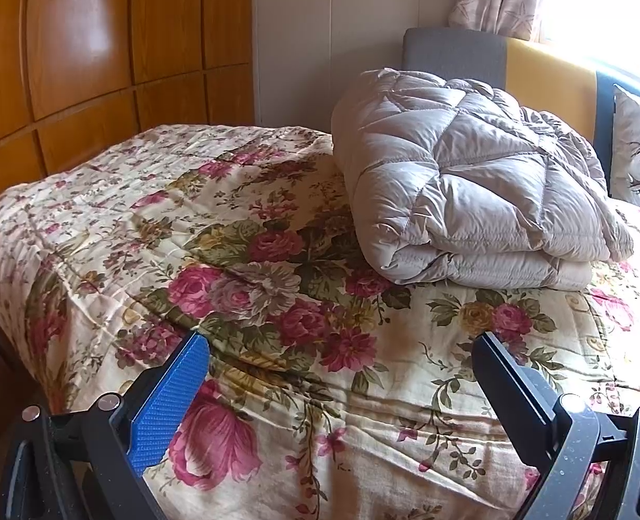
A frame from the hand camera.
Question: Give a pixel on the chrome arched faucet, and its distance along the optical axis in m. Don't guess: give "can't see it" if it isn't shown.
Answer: can't see it

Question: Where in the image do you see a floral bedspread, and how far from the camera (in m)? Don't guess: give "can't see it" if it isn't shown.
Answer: (x=247, y=274), 0.268 m

